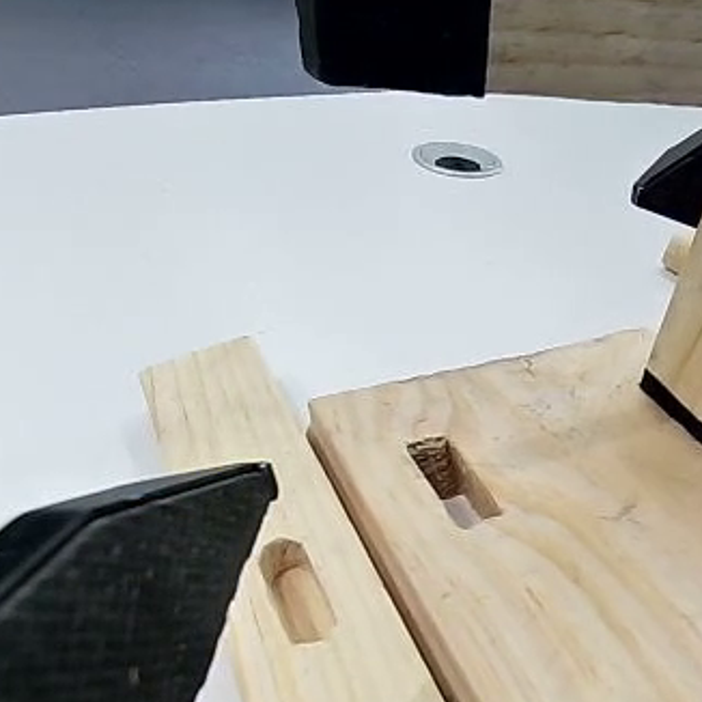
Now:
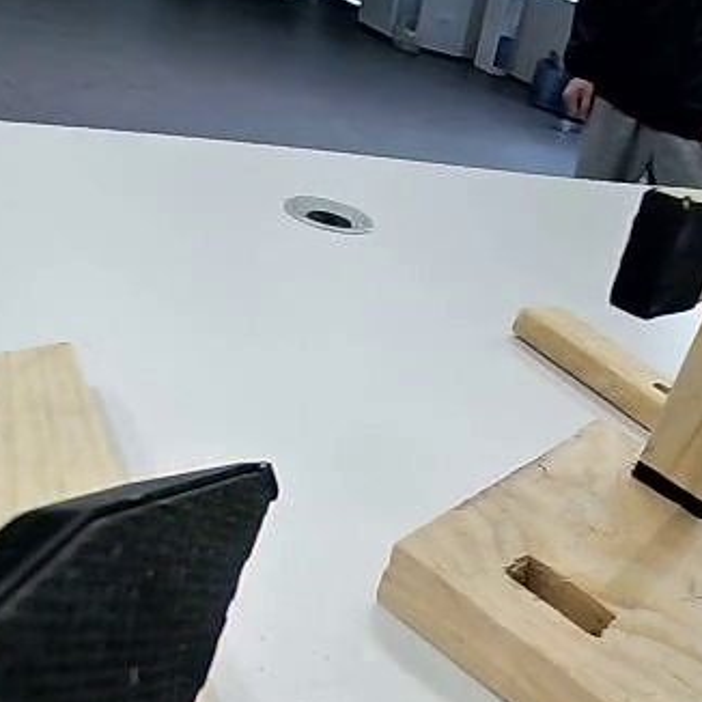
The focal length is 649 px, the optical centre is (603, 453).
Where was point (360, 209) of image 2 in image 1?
[486, 149]
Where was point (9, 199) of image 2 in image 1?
[163, 187]
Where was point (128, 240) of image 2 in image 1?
[277, 216]
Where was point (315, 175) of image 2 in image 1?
[436, 119]
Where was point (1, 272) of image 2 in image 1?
[170, 265]
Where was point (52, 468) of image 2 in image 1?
hidden
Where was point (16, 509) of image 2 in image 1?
hidden
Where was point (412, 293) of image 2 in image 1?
[552, 236]
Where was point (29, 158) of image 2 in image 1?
[172, 142]
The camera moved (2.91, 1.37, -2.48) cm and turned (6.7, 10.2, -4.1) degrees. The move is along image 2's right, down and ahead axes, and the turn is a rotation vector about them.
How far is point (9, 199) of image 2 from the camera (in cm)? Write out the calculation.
In image 1: (163, 187)
Lens distortion: small
Corrected for the turn = (163, 187) rotated by (-6.7, -10.2, 4.1) degrees = (18, 202)
Disparity in x = 18 − 9 = 9 px, too small to triangulate
Depth by eye ≈ 33.2 cm
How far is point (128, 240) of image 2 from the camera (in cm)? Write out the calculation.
In image 1: (277, 216)
Lens distortion: small
Corrected for the turn = (277, 216) rotated by (-6.7, -10.2, 4.1) degrees = (151, 250)
Disparity in x = 151 − 128 = 23 px
Pixels from centre = 151 − 603 = -452 px
Depth = (focal length × move right − pixels from centre × move ahead) / disparity = (649 × 2.91 − (-452) × (-2.48)) / 23 = (1888.59 − 1120.96) / 23 = 767.63 / 23 = 33.4 cm
